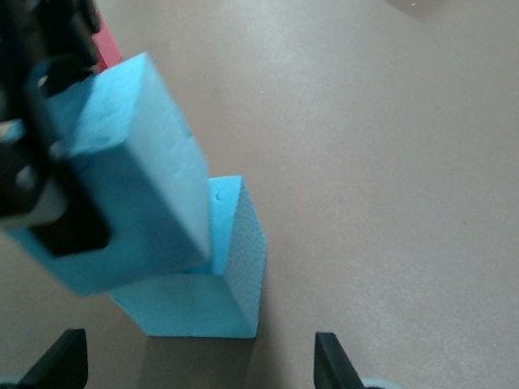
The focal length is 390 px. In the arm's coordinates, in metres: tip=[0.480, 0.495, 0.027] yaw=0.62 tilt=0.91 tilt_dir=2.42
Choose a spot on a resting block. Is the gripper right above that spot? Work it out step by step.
Resting block: at (210, 300)
Where the gripper would land: (228, 369)
Gap right in the picture ≈ 0.003 m
Gap up in the picture ≈ 0.016 m
Picture right, in the arm's axes = (cos(yaw), sin(yaw)) = (cos(0.62), sin(0.62)) = (0.814, 0.581)
Picture up, in the arm's axes = (-sin(yaw), cos(yaw)) = (-0.581, 0.814)
Move = gap right × picture right + gap up × picture up = 0.003 × (0.814, 0.581) + 0.016 × (-0.581, 0.814) = (-0.007, 0.015) m
Target = tip + move = (0.480, 0.495) + (-0.007, 0.015) = (0.473, 0.510) m
Distance to move = √((-0.007)² + 0.015²) = 0.017 m
Lined up (within 0.02 m)? 0.017 < 0.02, so yes
